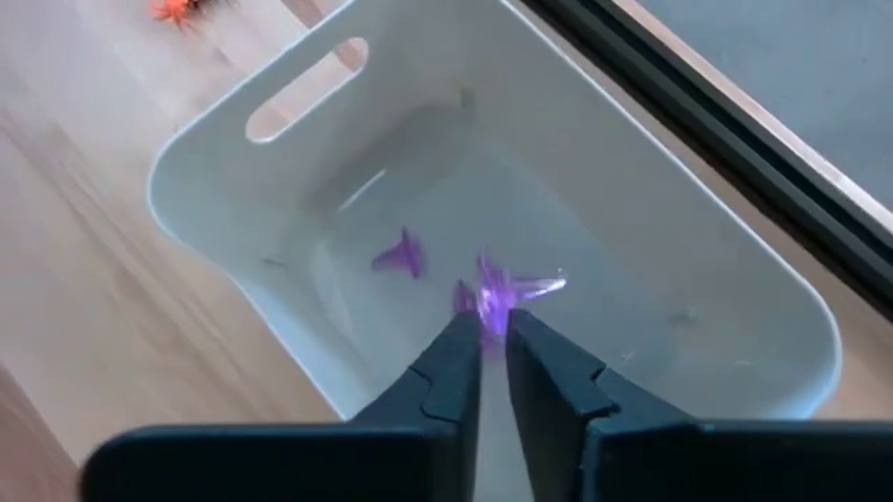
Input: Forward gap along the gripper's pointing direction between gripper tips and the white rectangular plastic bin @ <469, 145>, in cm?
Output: Close to 13.7 centimetres.
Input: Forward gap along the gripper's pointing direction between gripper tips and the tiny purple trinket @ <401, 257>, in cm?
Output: Close to 10.8 centimetres.
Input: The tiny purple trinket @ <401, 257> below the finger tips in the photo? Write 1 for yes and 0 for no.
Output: 0.
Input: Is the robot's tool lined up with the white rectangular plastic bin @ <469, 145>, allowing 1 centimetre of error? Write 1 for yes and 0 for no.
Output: 0
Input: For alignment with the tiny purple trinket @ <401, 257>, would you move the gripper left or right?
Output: Going by the photo, left.
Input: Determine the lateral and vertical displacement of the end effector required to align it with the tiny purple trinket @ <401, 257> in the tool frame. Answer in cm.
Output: Go 3.6 centimetres left and 2.4 centimetres down.
